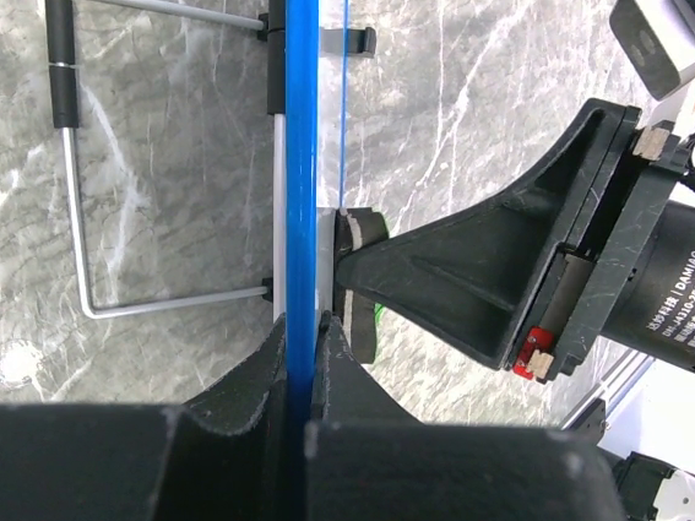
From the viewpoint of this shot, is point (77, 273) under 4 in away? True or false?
false
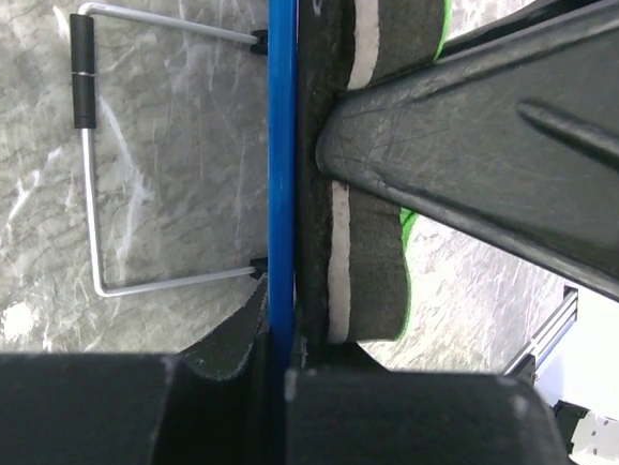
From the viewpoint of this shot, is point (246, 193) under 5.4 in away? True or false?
false
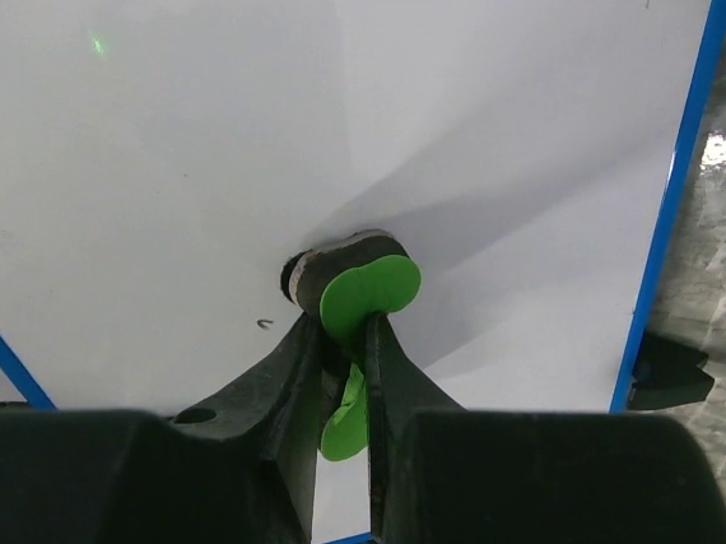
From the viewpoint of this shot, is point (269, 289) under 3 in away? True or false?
false
